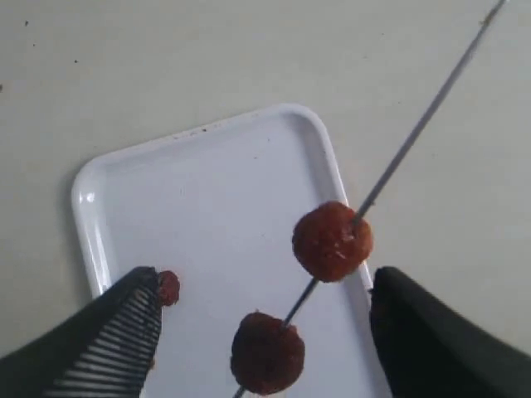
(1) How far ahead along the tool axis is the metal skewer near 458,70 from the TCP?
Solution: Roughly 19.8 centimeters ahead of the tips.
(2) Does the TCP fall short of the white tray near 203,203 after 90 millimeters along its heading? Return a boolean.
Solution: True
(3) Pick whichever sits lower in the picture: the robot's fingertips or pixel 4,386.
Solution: In the picture, pixel 4,386 appears lower than the robot's fingertips.
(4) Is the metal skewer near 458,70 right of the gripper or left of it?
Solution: Right!
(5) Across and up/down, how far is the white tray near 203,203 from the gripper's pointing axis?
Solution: Move the gripper 4.4 centimeters left and 4.6 centimeters down.
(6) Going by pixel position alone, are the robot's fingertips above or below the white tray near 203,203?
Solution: The robot's fingertips appear below the white tray near 203,203 in the photo.
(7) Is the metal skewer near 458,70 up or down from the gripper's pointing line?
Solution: You'd move up.
